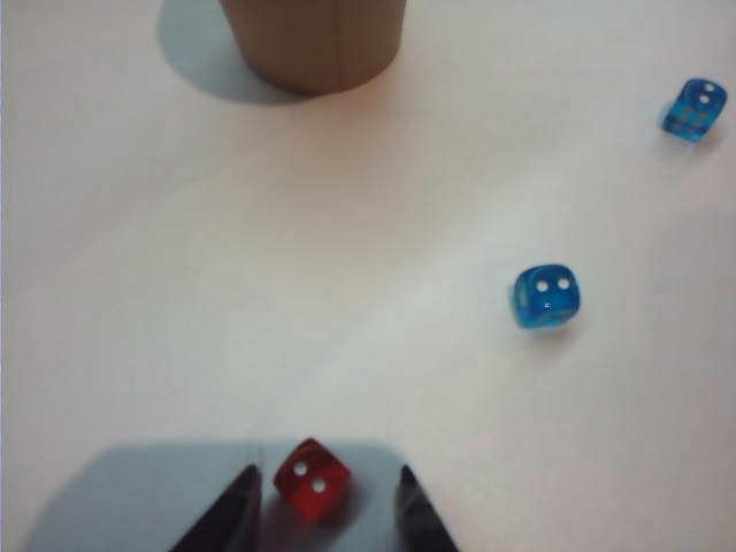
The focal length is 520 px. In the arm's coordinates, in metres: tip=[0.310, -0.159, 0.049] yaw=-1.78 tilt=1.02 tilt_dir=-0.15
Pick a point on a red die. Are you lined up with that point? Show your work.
Red die: pixel (313, 478)
Where the gripper would land if lowered straight down: (331, 490)
Error right in the picture ≈ -0.003 m
Error up in the picture ≈ 0.001 m
Picture right, in the arm's axes = (cos(yaw), sin(yaw)) = (cos(-1.78), sin(-1.78)) = (-0.208, -0.978)
Picture up, in the arm's axes = (-sin(yaw), cos(yaw)) = (0.978, -0.208)
Move = error right × picture right + error up × picture up = -0.003 × (-0.208, -0.978) + 0.001 × (0.978, -0.208) = (0.002, 0.003) m
Goal = tip + move = (0.310, -0.159) + (0.002, 0.003) = (0.312, -0.156) m
Length of the move = √(0.002² + 0.003²) = 0.004 m
Lined up (within 0.02 m)? 0.004 < 0.02, so yes
